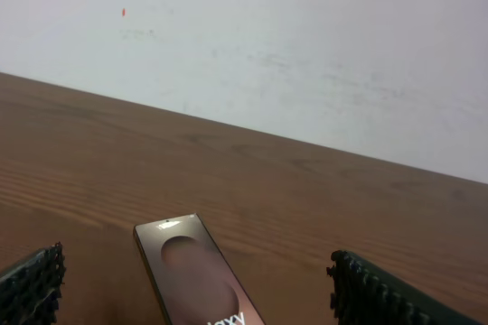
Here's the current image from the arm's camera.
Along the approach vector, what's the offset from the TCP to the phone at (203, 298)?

11.0cm

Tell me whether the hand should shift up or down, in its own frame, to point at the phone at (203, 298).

down

